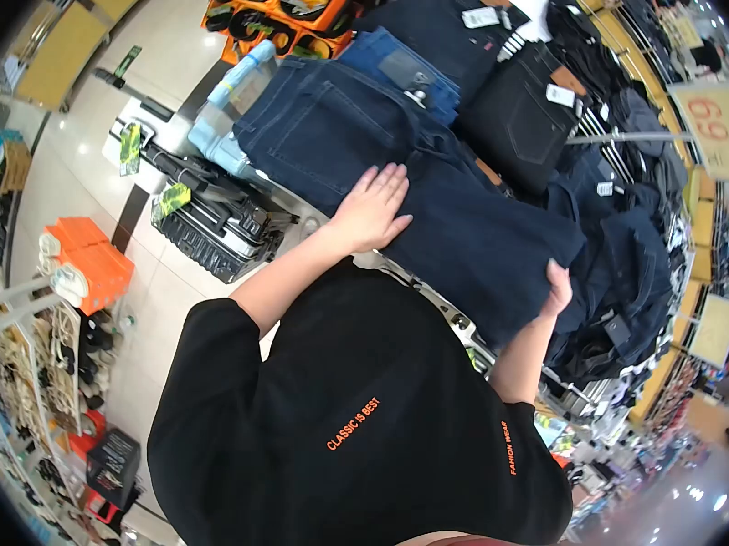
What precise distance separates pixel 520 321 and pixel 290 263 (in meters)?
0.311

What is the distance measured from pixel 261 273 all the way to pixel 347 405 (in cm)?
25.6

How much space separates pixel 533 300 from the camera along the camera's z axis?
27.5 cm

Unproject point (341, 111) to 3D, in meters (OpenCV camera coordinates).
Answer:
(-0.038, -0.252, 0.387)

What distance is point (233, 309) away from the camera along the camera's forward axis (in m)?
0.332

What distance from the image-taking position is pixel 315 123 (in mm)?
392

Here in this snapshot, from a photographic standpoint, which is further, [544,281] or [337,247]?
[337,247]

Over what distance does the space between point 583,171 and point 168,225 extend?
128.0 cm

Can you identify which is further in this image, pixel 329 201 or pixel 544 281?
pixel 329 201

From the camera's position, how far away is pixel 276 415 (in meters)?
0.172

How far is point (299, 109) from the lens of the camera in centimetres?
38.9

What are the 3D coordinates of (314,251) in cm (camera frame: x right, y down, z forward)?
(-7.2, -3.1, 40.0)

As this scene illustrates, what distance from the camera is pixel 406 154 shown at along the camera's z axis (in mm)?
456

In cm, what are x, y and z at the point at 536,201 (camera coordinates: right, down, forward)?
(42.9, -17.9, 59.1)

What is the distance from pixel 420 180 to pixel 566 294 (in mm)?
297

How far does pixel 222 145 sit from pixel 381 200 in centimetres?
56.6

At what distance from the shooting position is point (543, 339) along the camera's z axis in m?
0.342

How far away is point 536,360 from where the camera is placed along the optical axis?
1.171ft

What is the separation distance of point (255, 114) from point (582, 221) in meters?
0.763

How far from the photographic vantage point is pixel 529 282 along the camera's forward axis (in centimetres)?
27.9
